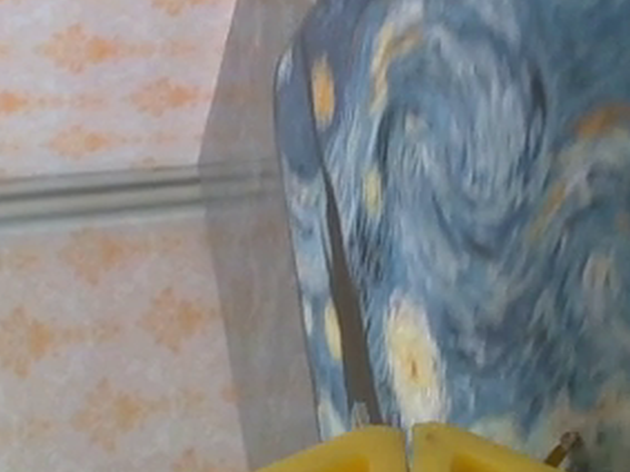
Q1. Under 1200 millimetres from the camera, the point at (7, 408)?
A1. yes

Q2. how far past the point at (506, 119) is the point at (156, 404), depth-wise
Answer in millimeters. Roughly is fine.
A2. 669 millimetres

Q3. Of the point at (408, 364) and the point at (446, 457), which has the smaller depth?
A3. the point at (446, 457)

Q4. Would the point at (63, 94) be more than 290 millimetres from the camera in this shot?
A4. yes

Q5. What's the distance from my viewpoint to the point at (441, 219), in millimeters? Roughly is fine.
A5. 122 millimetres

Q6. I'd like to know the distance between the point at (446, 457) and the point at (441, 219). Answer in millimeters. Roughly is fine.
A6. 44 millimetres

